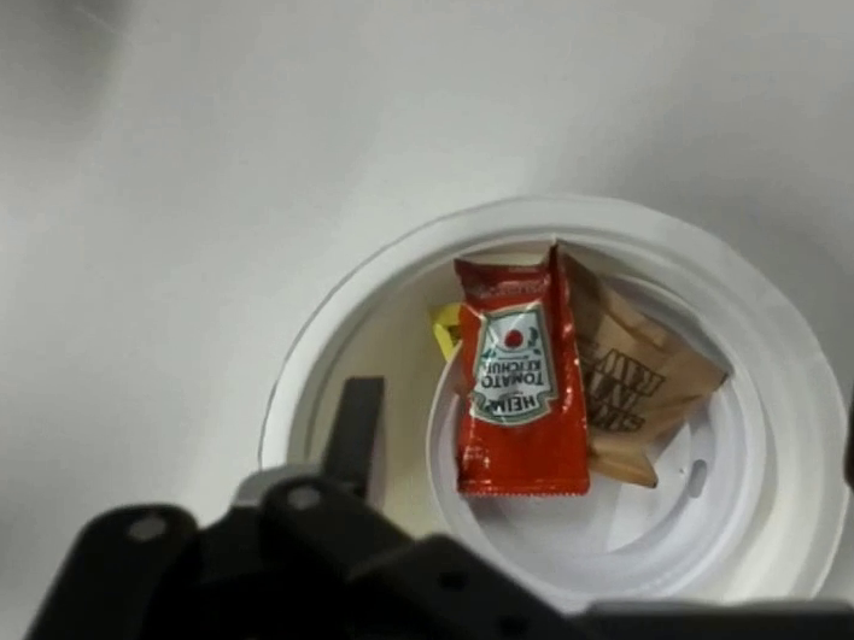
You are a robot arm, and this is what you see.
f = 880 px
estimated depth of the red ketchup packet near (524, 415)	9 inches
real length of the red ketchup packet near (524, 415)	2 inches
